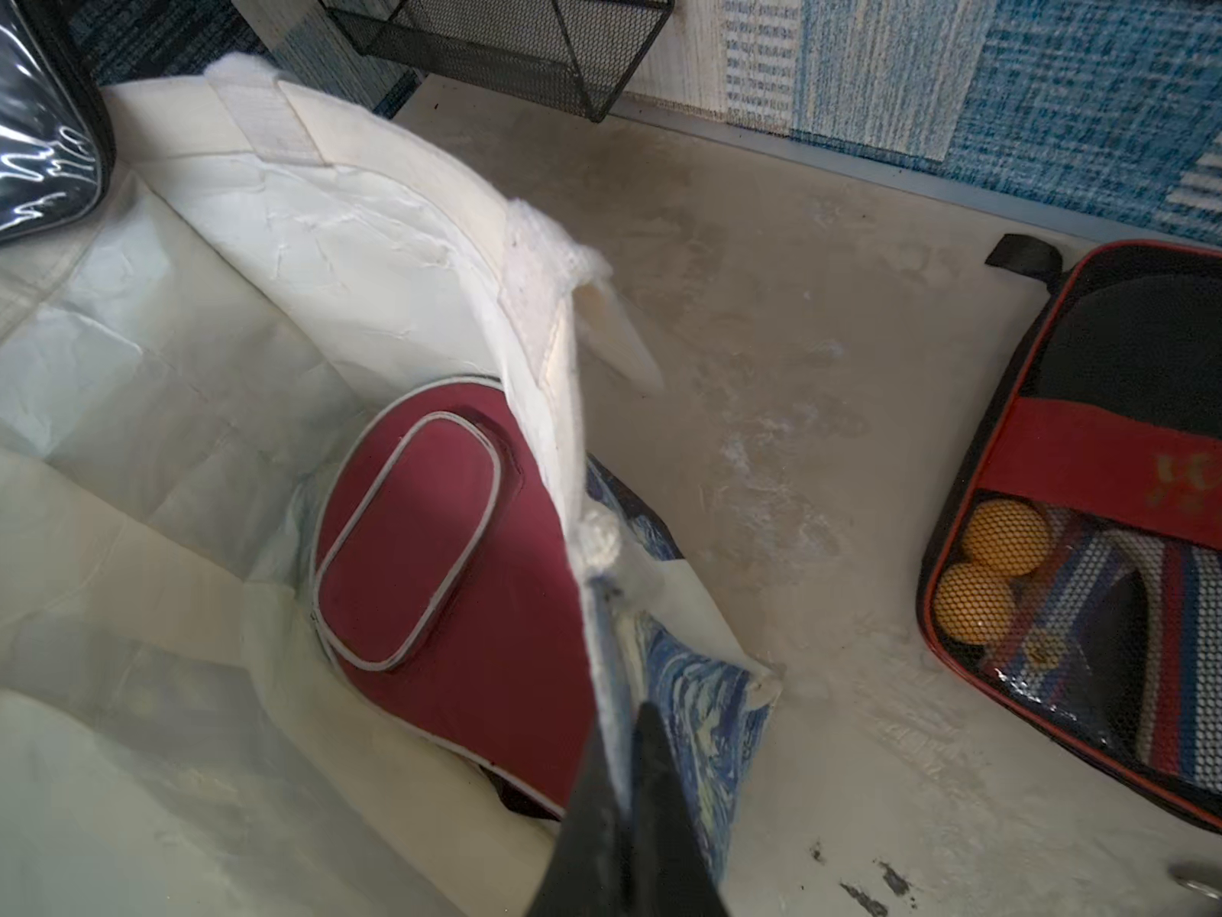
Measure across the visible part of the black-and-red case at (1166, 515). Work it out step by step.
True size ~ 28.4 cm
Edge pixels: (1119, 779), (1214, 251)
Size in pixels = sqrt((1214 - 1119)**2 + (779 - 251)**2) = 536 px
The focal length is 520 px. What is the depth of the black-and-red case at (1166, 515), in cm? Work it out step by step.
Distance = focal length * true size / size in pixels = 520 * 28.4 / 536 = 27.6 cm
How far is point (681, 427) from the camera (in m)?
0.392
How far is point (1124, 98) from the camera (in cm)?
32.5
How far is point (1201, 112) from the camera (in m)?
0.310
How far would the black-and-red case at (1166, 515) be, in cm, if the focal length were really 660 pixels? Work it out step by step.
Distance = focal length * true size / size in pixels = 660 * 28.4 / 536 = 35.0 cm
